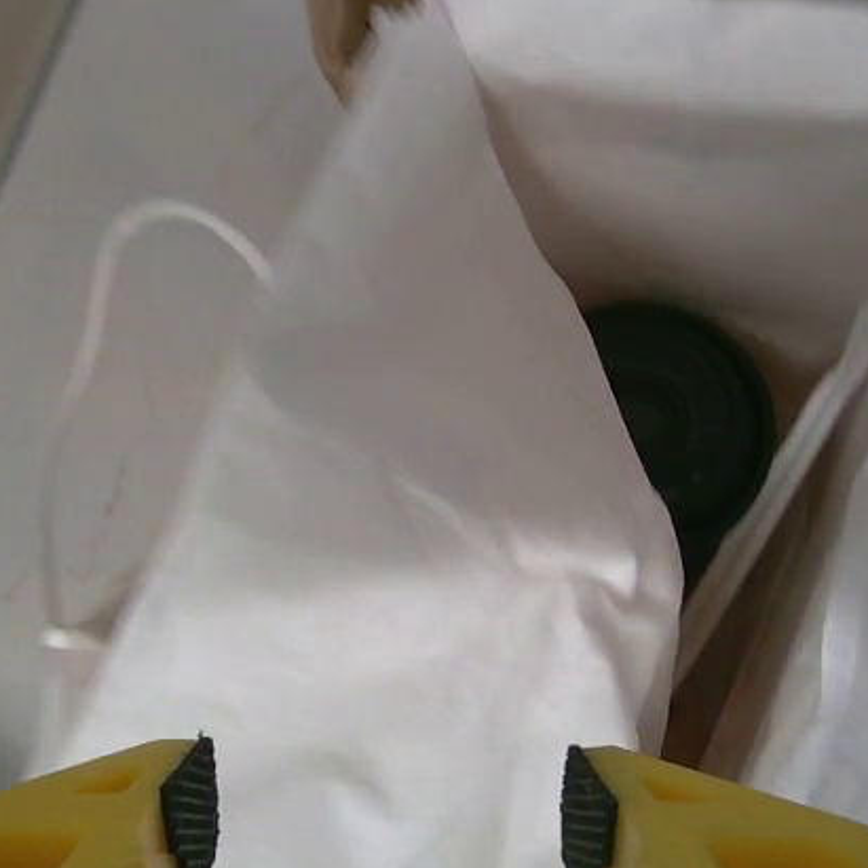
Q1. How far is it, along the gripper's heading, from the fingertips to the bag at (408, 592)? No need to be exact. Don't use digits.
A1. Six centimetres

